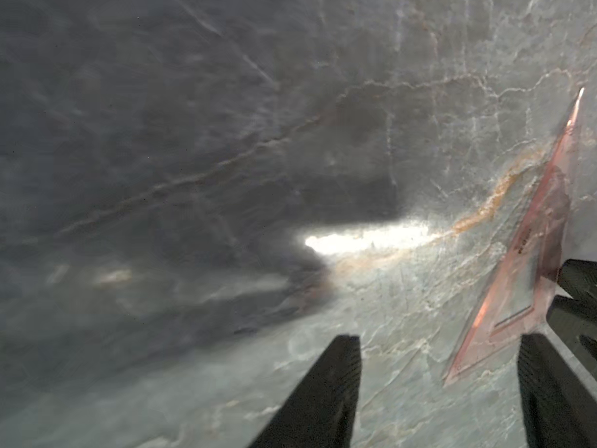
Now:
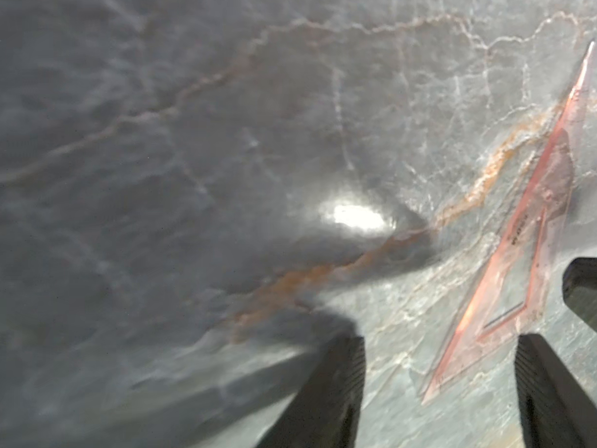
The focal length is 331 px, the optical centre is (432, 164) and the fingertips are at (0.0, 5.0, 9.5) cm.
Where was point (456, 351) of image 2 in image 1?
[471, 343]
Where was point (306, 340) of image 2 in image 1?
[351, 315]
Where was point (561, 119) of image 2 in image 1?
[558, 151]
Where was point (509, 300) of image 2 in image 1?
[516, 303]
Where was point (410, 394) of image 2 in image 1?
[426, 379]
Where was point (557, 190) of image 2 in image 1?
[556, 210]
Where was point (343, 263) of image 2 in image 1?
[383, 256]
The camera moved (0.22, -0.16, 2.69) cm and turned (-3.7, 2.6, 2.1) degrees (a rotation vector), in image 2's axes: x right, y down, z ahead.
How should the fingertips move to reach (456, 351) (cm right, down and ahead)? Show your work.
Same point in image 1: (471, 343)
Lens distortion: small
Without the rotation = (471, 343) rotated by (3.7, -2.6, -2.1) degrees = (461, 314)
Parallax in y = 314 - 351 = -37 px
Pixels from centre = 314 - 164 = 150 px
Depth = (focal length * move down - pixels from centre * move ahead) / parallax = (331 * (-0.16) - 150 * 2.69) / (-37) = (-52.96 - 403.5) / (-37) = -456.46 / (-37) = 12.3 cm
Right of the camera ≈ 0.9 cm
Down from the camera ≈ 6.4 cm
From the fingertips = (right, down, depth) - fingertips = (0.9, 6.4, 12.3) - (0.0, 5.0, 9.5) = (0.9, 1.4, 2.8) cm
Between the fingers? no
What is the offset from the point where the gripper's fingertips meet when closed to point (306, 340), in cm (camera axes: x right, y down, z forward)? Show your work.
Same point in image 1: (351, 315)
Lens distortion: small
Without the rotation = (351, 315) rotated by (3.7, -2.6, -2.1) degrees = (342, 295)
Parallax in y = 295 - 340 = -45 px
Pixels from centre = 295 - 164 = 131 px
Depth = (focal length * move down - pixels from centre * move ahead) / parallax = (331 * (-0.16) - 131 * 2.69) / (-45) = (-52.96 - 352.39) / (-45) = -405.35 / (-45) = 9.0 cm
Right of the camera ≈ -3.5 cm
Down from the camera ≈ 4.5 cm
From the fingertips = (right, down, depth) - fingertips = (-3.5, 4.5, 9.0) - (0.0, 5.0, 9.5) = (-3.5, -0.5, -0.5) cm
Between the fingers? maybe
